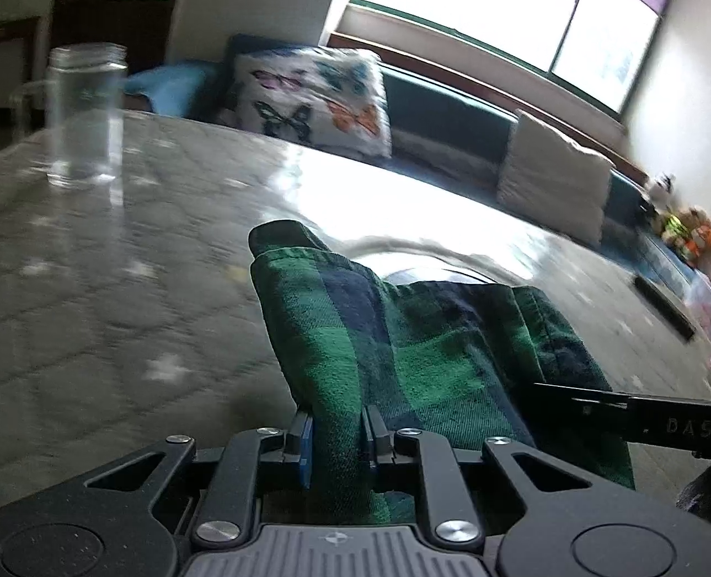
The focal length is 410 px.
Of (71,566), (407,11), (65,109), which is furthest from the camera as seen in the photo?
(407,11)

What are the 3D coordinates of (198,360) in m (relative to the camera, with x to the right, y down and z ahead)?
(-0.098, 0.044, 0.241)

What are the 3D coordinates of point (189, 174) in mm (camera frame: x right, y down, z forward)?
(-186, -132, 428)

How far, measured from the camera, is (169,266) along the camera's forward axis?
30.0 cm

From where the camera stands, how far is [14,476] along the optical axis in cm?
13.7

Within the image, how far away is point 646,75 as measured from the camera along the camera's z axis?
2.095 m

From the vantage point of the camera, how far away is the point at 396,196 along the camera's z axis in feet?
1.760

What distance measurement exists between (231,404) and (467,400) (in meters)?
0.132

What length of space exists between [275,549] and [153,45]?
250.7 cm

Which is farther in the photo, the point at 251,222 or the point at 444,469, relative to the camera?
the point at 251,222

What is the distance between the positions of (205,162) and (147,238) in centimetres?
18.6

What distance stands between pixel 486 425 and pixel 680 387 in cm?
44.4

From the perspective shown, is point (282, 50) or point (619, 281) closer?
point (619, 281)

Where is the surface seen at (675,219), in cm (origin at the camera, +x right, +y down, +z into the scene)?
(169.7, -39.9, 167.3)

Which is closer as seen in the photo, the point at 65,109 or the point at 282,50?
the point at 65,109

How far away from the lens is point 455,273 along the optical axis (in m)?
0.422

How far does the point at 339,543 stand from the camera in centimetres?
5.9

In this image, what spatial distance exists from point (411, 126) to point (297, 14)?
0.788m

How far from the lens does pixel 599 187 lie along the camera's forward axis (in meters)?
1.725

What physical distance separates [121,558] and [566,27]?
3.100 meters

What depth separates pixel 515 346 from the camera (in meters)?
0.222

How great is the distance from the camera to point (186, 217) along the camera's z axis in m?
0.359

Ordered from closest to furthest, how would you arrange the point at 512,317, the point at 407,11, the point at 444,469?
the point at 444,469, the point at 512,317, the point at 407,11
